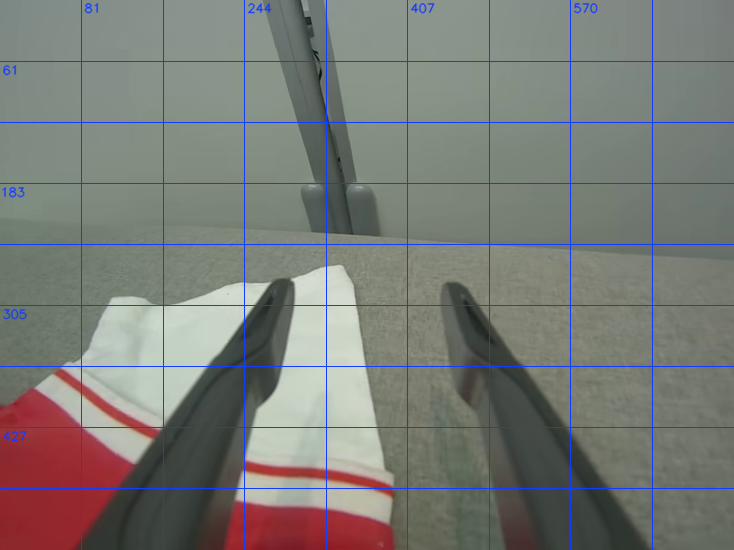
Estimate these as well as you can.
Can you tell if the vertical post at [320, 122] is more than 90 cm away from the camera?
No.

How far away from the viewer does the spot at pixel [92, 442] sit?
15.5 cm.

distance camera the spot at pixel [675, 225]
42.9 cm.

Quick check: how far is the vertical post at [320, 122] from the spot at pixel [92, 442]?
41.6 cm.

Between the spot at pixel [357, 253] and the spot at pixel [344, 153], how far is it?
27.1 cm.

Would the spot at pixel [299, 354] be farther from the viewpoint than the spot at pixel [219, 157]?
No.

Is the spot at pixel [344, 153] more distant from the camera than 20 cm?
Yes.

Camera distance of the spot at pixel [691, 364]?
16.6 cm.

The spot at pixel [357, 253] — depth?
25.7 cm.

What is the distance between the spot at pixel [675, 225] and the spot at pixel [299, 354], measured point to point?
47.7 cm.

